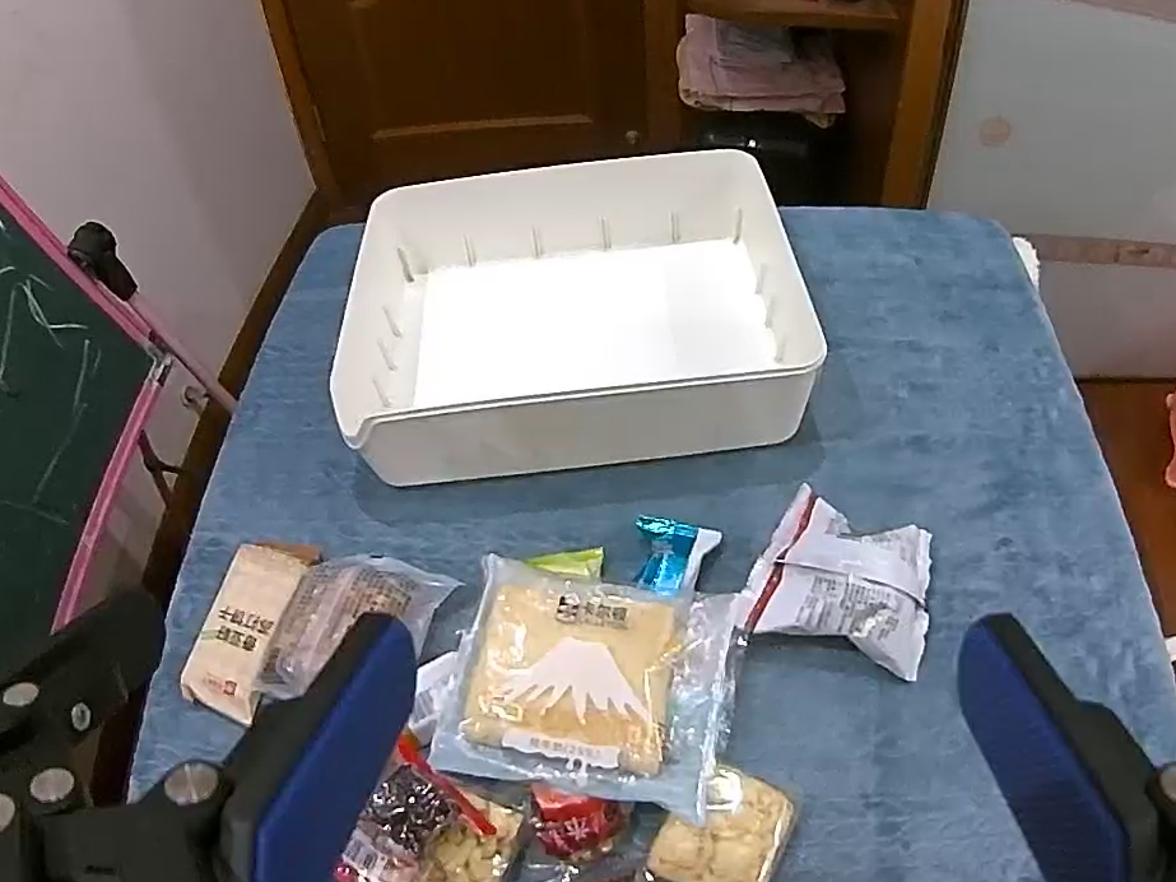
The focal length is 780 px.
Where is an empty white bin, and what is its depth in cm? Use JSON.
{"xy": [584, 321], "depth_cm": 61.8}
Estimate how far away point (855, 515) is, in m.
0.502
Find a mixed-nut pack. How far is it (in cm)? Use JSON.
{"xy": [431, 857], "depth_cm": 34.0}
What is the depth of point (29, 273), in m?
0.607
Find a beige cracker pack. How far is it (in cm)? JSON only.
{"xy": [246, 627], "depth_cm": 43.2}
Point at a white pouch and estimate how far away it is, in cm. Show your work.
Position in the image: (851, 583)
Edge pixels: (759, 556), (926, 603)
Size in pixels = sqrt((926 - 759)^2 + (603 - 556)^2) = 173 px
Physical size: about 10.3 cm
Depth = focal length * physical size / size in pixels = 780 * 10.3 / 173 = 46.4 cm
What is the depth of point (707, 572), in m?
0.477
